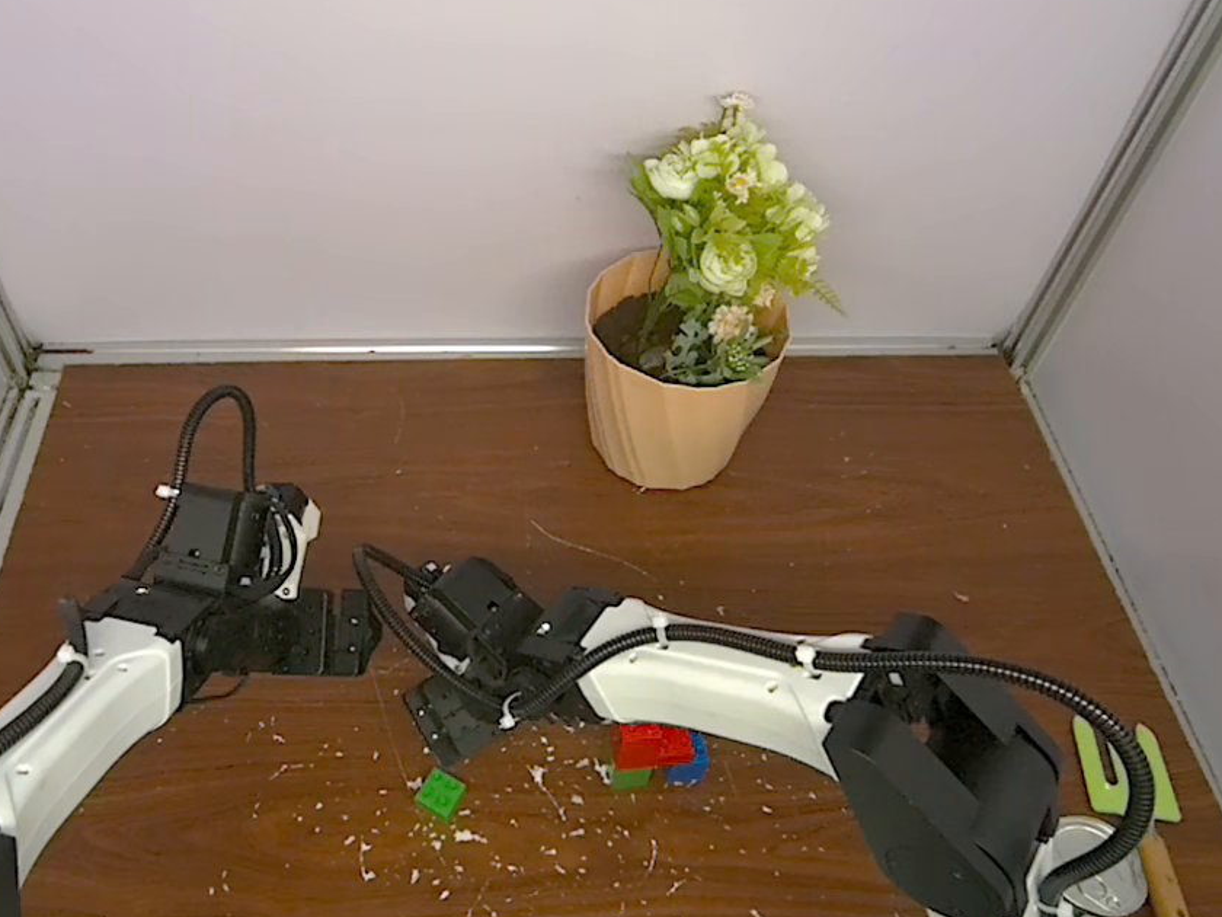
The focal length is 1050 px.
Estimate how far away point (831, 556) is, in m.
1.057
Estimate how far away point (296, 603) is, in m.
0.804
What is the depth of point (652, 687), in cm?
60.8
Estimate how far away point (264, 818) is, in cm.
89.2
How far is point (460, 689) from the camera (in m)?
0.699
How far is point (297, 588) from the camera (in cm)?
80.6
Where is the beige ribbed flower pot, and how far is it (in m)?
(655, 433), 1.003 m
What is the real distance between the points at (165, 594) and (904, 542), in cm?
75.8
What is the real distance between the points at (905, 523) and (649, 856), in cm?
44.8
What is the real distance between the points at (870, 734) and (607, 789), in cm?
44.2
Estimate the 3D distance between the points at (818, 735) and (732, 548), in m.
0.557
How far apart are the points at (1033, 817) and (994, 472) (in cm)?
69.5
